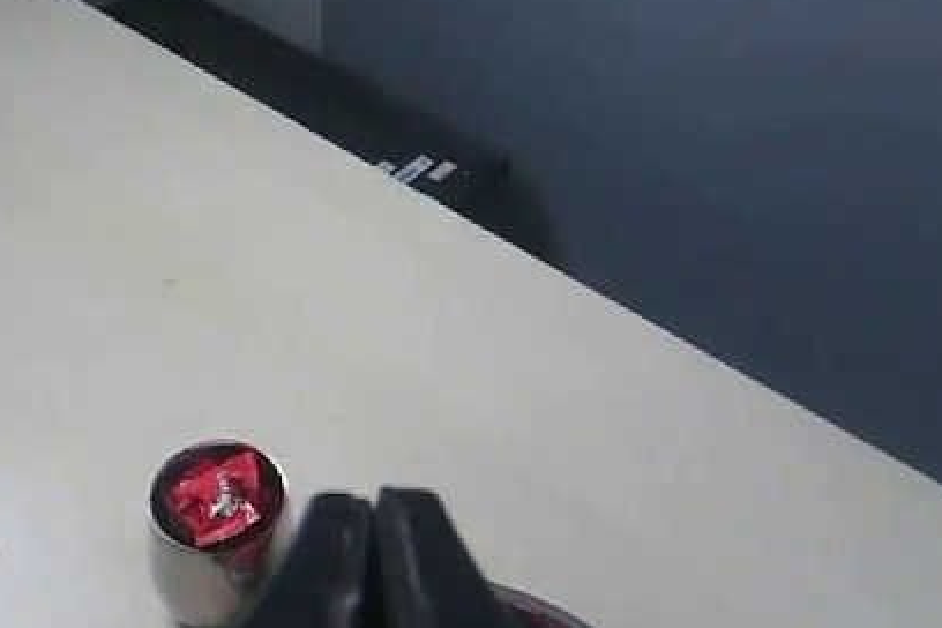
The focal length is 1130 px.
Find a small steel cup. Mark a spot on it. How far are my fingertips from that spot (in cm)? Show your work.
Where the fingertips would meet: pixel (374, 570), depth ≈ 12.0 cm
Small steel cup: pixel (206, 582), depth ≈ 52.7 cm
Ahead = object depth - fingertip depth = 52.7 - 12.0 = 40.7 cm
Right of the fingertips ≈ -7.9 cm
Down from the fingertips ≈ 11.4 cm
Total distance = sqrt(ahead^2 + right^2 + down^2) = sqrt(40.7^2 + (-7.9)^2 + 11.4^2) = 43.0 cm
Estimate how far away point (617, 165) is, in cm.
114.3
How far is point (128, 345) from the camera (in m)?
0.727
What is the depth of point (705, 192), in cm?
107.9
